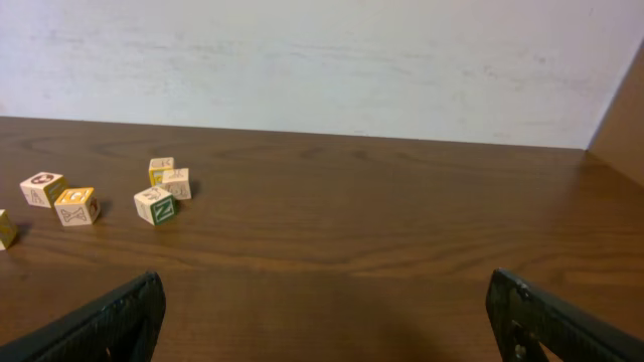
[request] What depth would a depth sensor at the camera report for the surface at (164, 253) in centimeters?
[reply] 33.1 centimeters.
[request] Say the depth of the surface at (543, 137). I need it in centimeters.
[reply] 63.1 centimeters.
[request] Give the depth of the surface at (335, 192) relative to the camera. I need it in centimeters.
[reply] 44.9 centimeters.
